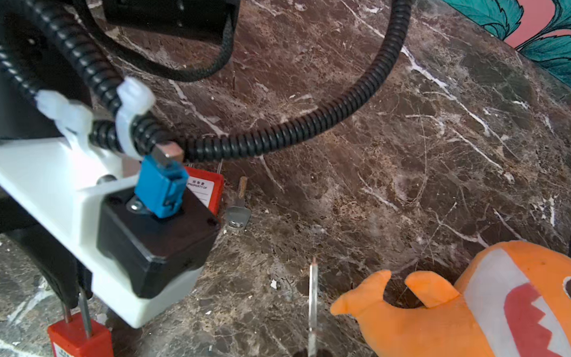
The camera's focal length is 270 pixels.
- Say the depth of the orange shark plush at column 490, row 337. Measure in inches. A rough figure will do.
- 8 in.
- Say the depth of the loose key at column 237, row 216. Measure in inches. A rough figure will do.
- 11 in.
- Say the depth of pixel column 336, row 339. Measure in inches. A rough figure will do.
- 10 in.
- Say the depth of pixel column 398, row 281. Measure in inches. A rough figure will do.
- 11 in.
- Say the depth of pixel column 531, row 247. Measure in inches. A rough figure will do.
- 9 in.
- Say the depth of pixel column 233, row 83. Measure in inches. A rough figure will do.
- 13 in.
